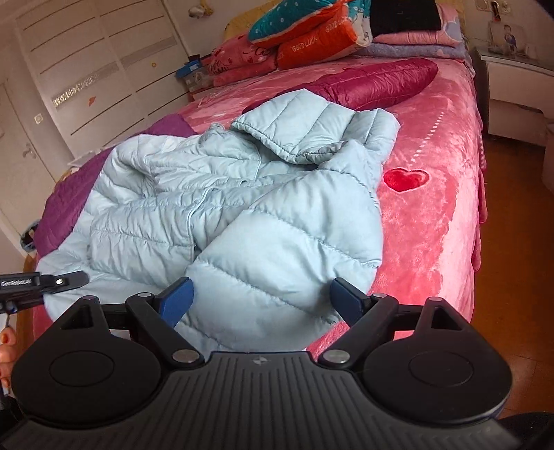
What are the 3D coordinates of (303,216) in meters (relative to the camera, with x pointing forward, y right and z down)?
(0.147, 0.017, -0.008)

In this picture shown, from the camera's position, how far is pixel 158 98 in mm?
2035

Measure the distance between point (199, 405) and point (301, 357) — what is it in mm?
29

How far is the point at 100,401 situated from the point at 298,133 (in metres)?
0.353

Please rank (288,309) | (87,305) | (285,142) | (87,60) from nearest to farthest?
(87,305) < (288,309) < (285,142) < (87,60)

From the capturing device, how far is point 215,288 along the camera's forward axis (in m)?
0.138

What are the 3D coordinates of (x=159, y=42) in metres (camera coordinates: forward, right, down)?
(1.822, -1.104, -1.825)

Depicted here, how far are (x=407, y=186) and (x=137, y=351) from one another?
0.300 metres

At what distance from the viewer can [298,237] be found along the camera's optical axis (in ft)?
0.471

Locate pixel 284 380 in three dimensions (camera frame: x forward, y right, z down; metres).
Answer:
(0.050, 0.002, 0.033)

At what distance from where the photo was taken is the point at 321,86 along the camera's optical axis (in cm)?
41.5

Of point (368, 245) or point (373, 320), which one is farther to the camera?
point (368, 245)

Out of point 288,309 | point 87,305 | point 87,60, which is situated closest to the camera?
point 87,305

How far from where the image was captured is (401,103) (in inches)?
17.95

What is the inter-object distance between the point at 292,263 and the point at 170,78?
2.624 metres

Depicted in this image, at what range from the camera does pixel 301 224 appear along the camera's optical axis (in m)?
0.147

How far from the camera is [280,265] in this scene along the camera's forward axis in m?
0.138

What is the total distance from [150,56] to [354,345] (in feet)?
8.867

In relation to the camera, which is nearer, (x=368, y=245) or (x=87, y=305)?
(x=87, y=305)

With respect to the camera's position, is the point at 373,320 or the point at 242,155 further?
the point at 242,155

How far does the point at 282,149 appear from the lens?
32.7 cm

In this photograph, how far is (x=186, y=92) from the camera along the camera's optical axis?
222.1 cm

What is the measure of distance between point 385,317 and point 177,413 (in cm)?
7.0
